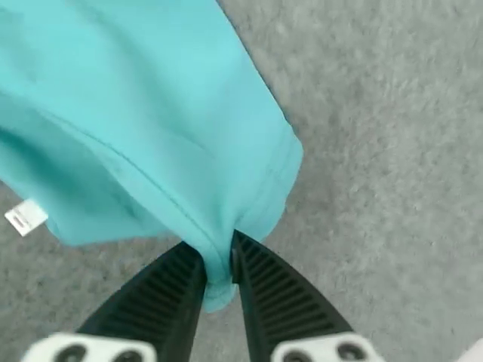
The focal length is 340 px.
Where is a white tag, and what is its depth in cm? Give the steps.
Position in the image: (25, 216)
Edge pixels: (17, 204), (35, 228)
Apparent size = √((35 - 17)² + (228 - 204)²) = 30 px
Real size ≈ 1.6 cm
Depth = focal length × real size / apparent size = 340 × 1.6 / 30 = 18.1 cm
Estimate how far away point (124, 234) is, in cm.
21.4
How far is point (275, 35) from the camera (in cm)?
21.9
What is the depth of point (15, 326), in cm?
21.0
